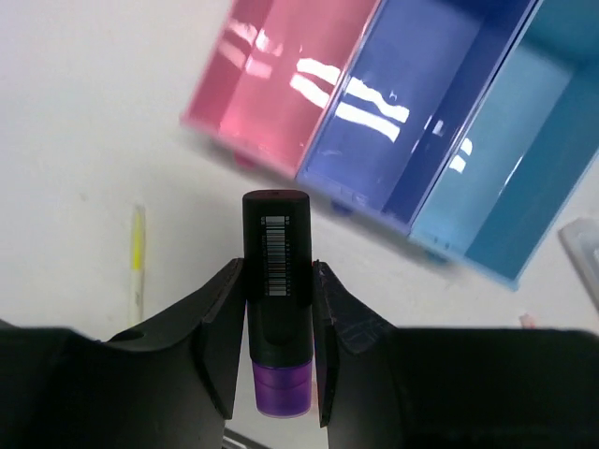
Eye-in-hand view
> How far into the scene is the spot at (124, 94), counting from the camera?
0.280 meters.
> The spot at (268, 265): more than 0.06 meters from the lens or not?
Yes.
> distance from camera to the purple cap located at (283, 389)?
0.136 meters.
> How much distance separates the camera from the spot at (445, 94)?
0.266 meters.
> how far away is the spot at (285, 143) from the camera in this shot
0.277 meters.
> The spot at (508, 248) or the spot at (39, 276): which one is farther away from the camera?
The spot at (39, 276).
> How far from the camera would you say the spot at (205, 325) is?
0.082 meters.
